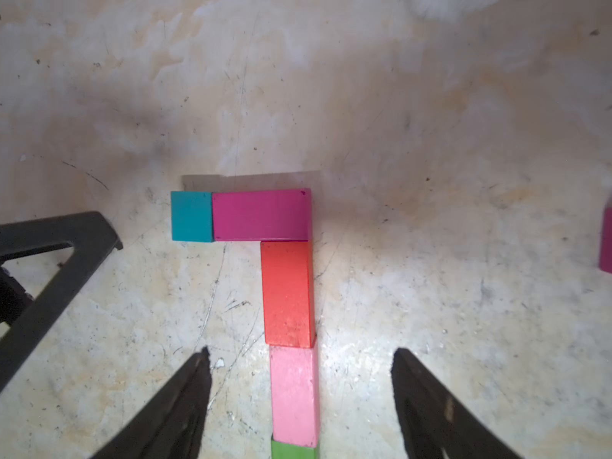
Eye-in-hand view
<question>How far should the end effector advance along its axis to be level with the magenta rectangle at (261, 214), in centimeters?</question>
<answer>8.4 centimeters forward.</answer>
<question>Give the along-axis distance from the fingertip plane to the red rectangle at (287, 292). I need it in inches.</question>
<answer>2.5 inches forward.</answer>
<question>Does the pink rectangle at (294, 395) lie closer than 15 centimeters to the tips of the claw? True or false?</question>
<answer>true</answer>
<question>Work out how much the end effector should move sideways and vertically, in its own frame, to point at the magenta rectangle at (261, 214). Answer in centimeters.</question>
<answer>It's 2.3 centimeters to the left and 2.3 centimeters up in the gripper's frame.</answer>
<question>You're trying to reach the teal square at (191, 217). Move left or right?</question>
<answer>My answer: left.</answer>
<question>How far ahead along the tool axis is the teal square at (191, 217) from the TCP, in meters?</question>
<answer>0.092 meters in the pointing direction.</answer>
